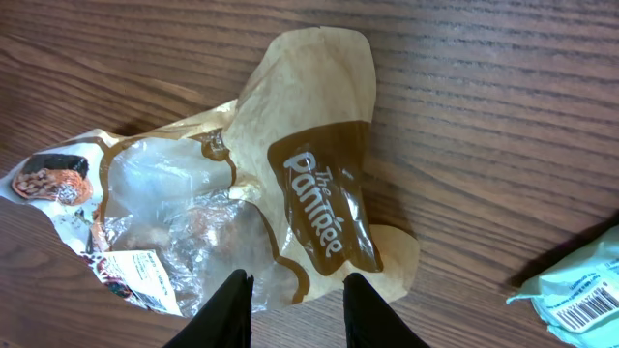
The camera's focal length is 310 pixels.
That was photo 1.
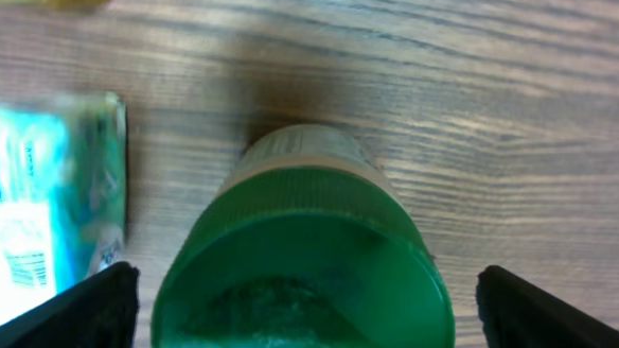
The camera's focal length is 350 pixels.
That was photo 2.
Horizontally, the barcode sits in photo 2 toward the left.
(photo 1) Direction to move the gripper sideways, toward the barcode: right.
